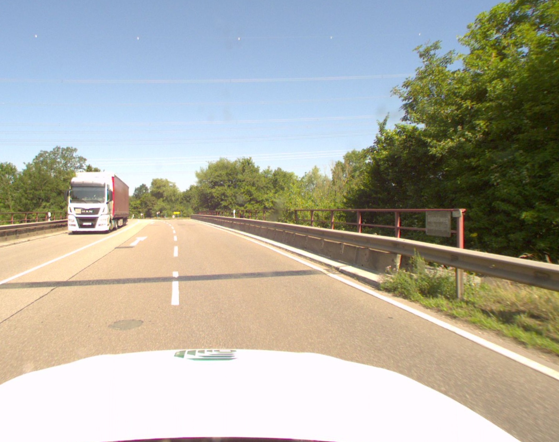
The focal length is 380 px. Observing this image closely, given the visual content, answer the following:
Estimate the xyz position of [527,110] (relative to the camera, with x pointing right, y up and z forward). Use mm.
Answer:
(5208, 2402, 9541)

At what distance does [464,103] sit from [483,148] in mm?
2060

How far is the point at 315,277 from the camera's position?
332 inches

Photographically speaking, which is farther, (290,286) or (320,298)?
(290,286)

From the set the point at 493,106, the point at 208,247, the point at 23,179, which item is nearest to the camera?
the point at 493,106

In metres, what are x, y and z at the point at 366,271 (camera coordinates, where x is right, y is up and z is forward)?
(1.70, -1.02, 8.63)

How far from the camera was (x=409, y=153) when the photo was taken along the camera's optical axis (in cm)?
1336

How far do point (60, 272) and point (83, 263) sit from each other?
1.48 metres

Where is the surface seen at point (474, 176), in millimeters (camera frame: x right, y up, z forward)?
(4428, 1075, 10172)

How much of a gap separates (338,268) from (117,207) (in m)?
21.6

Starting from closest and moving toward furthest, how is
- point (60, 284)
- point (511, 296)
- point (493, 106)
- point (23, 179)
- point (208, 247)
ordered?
point (511, 296) < point (60, 284) < point (493, 106) < point (208, 247) < point (23, 179)

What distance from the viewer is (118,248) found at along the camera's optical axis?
13503 mm

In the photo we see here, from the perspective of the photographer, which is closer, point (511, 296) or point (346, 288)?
point (511, 296)

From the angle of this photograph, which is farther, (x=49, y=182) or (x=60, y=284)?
(x=49, y=182)

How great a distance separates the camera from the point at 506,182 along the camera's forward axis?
374 inches

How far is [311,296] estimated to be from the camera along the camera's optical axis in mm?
6680

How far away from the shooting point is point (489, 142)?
10.6 metres

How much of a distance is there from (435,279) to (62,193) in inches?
2364

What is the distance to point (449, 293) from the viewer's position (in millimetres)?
6816

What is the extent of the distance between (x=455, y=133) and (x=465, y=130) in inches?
23.7

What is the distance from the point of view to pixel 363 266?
9.10 m

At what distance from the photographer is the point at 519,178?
30.8 feet

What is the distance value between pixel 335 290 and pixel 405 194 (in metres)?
8.09
